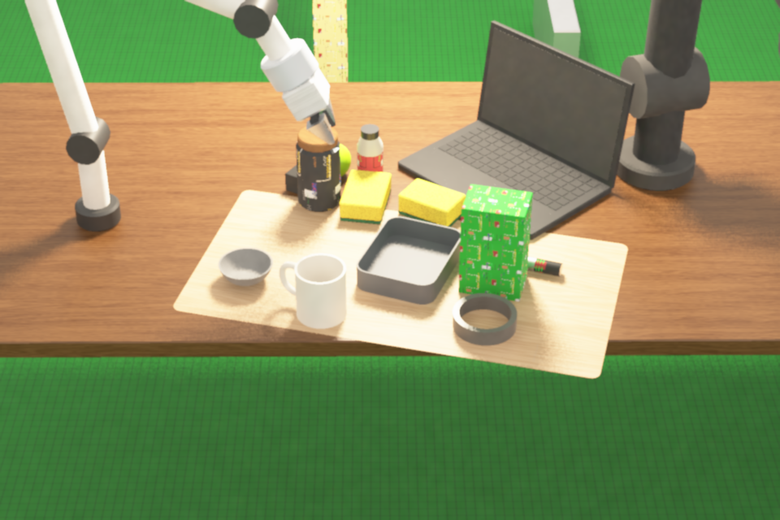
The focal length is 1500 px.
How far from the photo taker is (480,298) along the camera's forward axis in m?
2.204

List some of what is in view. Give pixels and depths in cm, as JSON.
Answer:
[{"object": "laptop", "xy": [535, 130], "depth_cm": 254.3}]

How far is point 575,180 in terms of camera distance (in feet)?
8.122

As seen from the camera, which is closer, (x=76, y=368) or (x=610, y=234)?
(x=610, y=234)

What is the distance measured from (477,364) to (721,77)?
139.9 cm

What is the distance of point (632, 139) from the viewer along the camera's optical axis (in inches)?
100.01

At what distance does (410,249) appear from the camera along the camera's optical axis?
2.333 metres

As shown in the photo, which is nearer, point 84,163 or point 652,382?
point 84,163

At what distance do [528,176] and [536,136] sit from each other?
9.6cm

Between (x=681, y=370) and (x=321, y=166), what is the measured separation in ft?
3.461

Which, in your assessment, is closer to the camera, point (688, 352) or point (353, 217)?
point (688, 352)

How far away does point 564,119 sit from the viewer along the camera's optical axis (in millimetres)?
2490

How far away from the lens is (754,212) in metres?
2.425

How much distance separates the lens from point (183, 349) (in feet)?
7.096

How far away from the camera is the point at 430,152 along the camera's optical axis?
2.548m

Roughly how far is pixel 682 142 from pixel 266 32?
787 mm

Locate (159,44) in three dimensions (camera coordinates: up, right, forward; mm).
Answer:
(602, -643, 4198)

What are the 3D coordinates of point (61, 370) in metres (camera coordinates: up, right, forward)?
(-0.225, -0.668, 3.056)
